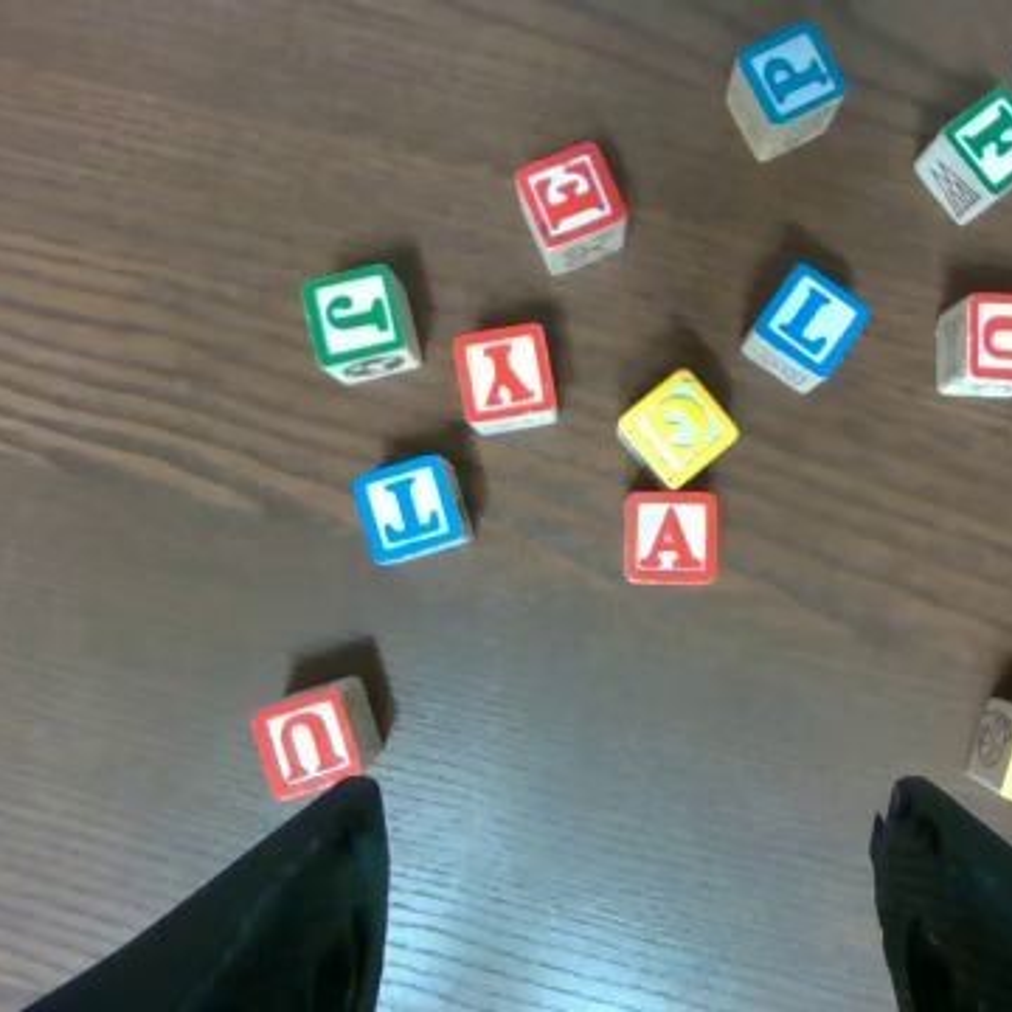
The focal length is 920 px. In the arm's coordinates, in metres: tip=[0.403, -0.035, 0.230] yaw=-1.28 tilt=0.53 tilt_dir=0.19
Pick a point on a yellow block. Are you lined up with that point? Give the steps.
Yellow block: at (678, 431)
Where the gripper would land: (582, 647)
Error right in the picture ~ 0.032 m
Error up in the picture ~ 0.074 m
Picture right, in the arm's axes = (cos(yaw), sin(yaw)) = (cos(-1.28), sin(-1.28)) = (0.287, -0.958)
Picture up, in the arm's axes = (-sin(yaw), cos(yaw)) = (0.958, 0.287)
Move = error right * picture right + error up * picture up = 0.032 * (0.287, -0.958) + 0.074 * (0.958, 0.287) = (0.080, -0.009) m
Target = tip + move = (0.403, -0.035) + (0.080, -0.009) = (0.483, -0.044) m
Length of the move = sqrt(0.080**2 + (-0.009)**2) = 0.081 m
Lined up (within 0.02 m)? 0.081 >= 0.02, so no
